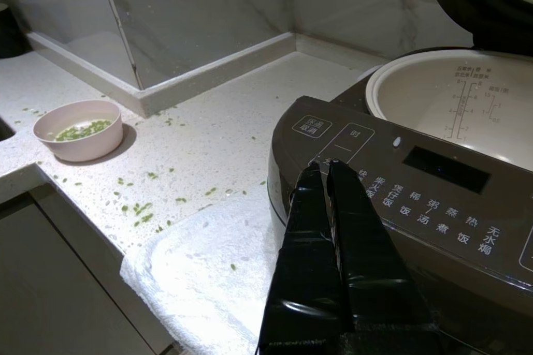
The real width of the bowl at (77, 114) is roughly 121 millimetres.
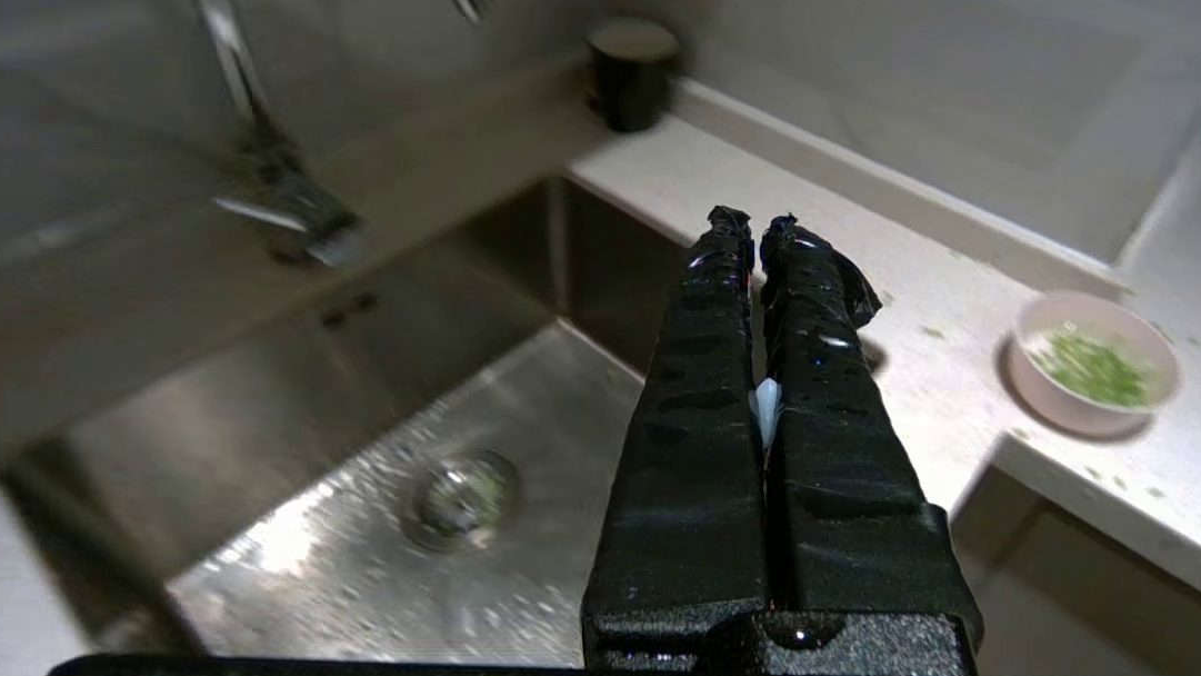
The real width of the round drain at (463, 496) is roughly 110 millimetres.
